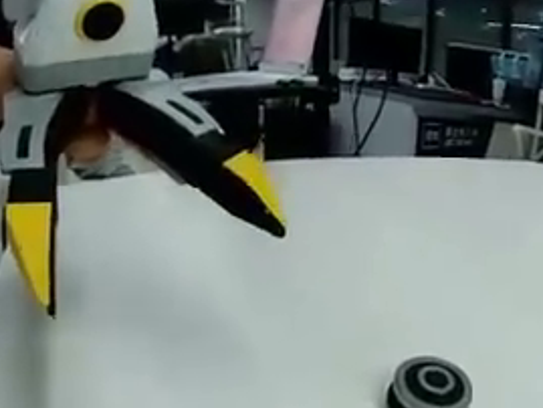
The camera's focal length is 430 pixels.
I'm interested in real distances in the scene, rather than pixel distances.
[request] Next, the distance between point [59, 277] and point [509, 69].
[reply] 267.2 cm
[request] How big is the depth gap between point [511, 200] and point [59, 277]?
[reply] 22.9 cm
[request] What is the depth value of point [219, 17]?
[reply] 440.1 cm
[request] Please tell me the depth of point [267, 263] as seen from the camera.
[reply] 32.9 cm
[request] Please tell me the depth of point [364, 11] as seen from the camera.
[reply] 452.1 cm
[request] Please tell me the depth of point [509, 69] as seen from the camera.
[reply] 223.1 cm
